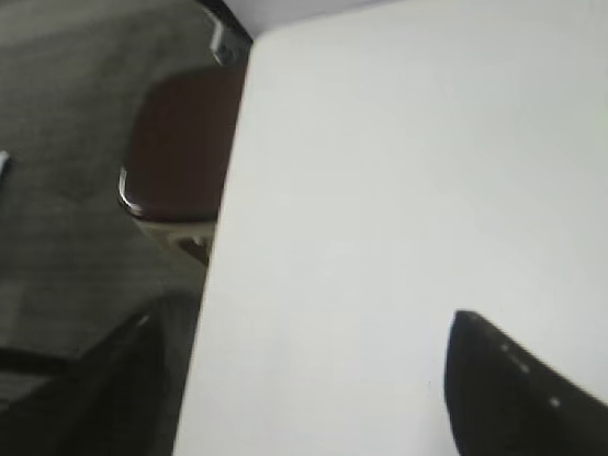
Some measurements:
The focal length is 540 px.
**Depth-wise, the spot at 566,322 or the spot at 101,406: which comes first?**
spot at 101,406

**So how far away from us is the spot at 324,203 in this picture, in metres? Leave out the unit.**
0.451

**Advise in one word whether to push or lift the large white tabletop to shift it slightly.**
Push

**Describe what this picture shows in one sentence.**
A bare white tabletop fills most of the view, with a dark brown seat beside it on a grey floor and dark gripper fingers at the bottom edge.

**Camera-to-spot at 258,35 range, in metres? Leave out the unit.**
0.564

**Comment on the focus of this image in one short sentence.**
The image is soft and somewhat blurry.

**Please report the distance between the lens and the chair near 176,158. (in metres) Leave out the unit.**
0.865

